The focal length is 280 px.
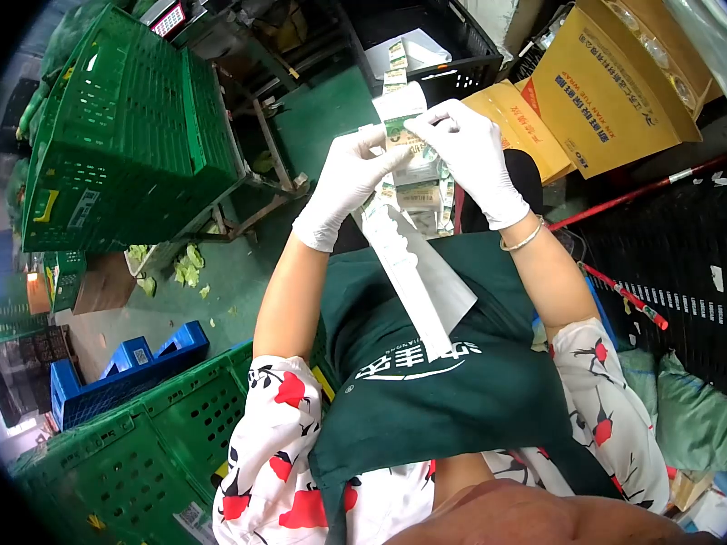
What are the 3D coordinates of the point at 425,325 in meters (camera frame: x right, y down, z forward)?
(0.056, 0.049, 0.248)

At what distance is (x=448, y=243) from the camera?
0.493m

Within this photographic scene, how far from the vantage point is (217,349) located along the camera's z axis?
138.8cm

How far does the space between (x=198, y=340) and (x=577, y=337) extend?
5.323 feet

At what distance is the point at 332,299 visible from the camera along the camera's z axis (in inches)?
23.00

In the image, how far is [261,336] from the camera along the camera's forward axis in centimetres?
34.2

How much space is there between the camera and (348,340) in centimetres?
53.1

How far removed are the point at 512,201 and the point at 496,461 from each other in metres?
0.244

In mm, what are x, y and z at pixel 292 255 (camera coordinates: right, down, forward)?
(-81, -20, 310)

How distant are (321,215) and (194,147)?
0.543 metres

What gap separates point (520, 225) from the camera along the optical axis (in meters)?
0.263

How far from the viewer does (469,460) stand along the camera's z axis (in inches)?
7.30

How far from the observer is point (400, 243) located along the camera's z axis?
0.273 m

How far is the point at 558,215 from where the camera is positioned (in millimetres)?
915

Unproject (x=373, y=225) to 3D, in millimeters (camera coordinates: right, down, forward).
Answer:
(10, -49, 290)

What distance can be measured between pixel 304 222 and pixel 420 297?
0.481ft

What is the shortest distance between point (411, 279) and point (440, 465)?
0.569 ft
